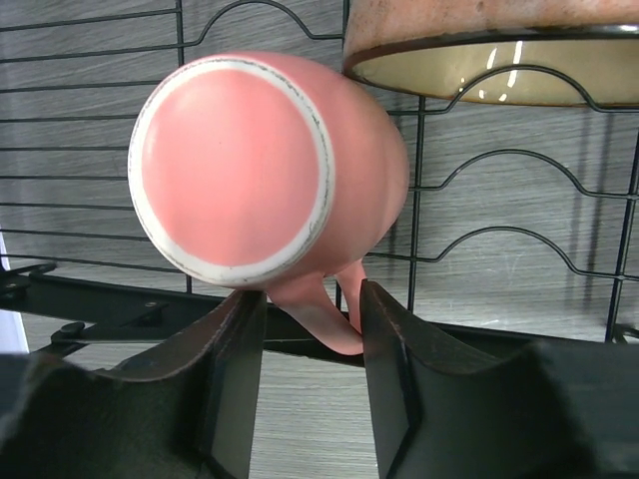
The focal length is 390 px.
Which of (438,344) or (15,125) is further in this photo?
(15,125)

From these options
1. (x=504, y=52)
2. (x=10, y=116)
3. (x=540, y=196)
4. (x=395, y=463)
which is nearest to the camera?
(x=395, y=463)

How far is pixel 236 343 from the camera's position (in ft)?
0.325

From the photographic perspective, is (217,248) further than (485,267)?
No

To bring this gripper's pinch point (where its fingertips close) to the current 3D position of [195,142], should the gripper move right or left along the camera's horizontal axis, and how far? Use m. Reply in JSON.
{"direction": "left", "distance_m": 0.029}

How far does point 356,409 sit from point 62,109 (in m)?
0.271

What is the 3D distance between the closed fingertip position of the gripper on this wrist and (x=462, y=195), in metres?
0.102

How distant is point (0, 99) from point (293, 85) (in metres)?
0.276

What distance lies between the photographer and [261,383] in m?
0.253

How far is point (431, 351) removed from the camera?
0.269 feet

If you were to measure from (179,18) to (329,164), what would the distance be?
0.189 meters

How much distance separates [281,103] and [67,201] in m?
0.238

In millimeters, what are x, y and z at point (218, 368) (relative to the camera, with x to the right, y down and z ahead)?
(-23, 28, 87)

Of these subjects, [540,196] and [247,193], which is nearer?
[247,193]

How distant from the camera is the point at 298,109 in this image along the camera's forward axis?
3.76 inches

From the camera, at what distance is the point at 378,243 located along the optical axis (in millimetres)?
214

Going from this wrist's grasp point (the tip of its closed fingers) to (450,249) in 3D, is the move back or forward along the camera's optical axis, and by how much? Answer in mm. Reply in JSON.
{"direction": "forward", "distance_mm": 59}

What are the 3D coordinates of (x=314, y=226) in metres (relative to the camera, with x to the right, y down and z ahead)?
(-0.002, -0.004, 0.098)

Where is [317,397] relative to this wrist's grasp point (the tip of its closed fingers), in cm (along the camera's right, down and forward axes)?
(0.1, 7.9, 9.5)

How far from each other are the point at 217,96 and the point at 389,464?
0.327ft

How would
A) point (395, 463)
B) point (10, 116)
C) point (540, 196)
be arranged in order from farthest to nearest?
point (10, 116), point (540, 196), point (395, 463)

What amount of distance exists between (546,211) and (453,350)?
0.462 ft

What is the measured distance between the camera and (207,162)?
0.100 m

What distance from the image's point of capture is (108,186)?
0.257 m

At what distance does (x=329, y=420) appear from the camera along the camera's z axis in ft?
0.802

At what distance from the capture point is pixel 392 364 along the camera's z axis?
0.093 m

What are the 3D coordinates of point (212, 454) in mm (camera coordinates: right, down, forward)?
(-23, 45, 83)
